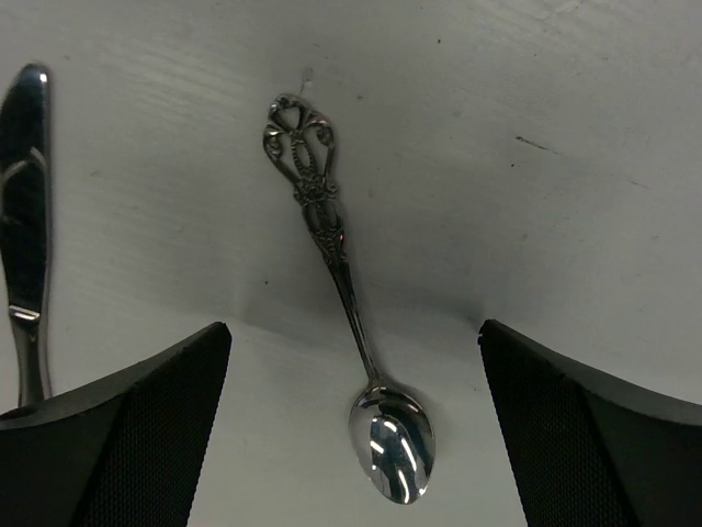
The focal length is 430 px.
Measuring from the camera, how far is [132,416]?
85 mm

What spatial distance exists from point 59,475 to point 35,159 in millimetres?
102

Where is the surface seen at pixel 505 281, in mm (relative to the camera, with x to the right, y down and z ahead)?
(48, 4, 141)

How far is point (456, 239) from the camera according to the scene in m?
0.134

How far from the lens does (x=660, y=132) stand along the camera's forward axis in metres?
0.112

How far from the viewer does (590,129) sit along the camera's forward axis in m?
0.113

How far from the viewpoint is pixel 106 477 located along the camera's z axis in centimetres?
7.6

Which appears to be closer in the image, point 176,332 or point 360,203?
point 360,203

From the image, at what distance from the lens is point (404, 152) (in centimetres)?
12.0

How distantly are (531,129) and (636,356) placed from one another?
9.8 cm

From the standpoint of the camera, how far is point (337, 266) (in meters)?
0.139

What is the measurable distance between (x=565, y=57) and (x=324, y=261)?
87 mm

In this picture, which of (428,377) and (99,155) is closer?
(99,155)

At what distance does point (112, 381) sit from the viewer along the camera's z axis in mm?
93

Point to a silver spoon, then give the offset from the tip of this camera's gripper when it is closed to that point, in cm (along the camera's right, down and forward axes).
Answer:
(342, 288), offset (-0.4, -1.2, -0.6)

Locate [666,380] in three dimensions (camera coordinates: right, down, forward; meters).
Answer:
(0.116, 0.042, 0.162)

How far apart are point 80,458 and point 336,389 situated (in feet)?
0.372

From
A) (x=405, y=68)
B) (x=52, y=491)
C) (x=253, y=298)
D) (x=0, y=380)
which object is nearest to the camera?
(x=52, y=491)
